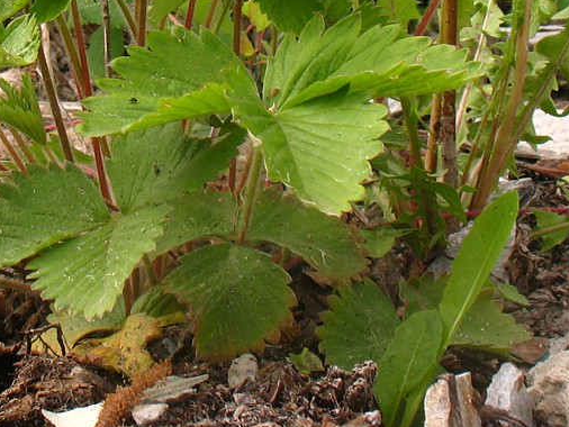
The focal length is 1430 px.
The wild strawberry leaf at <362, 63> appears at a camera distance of 37.8 cm.
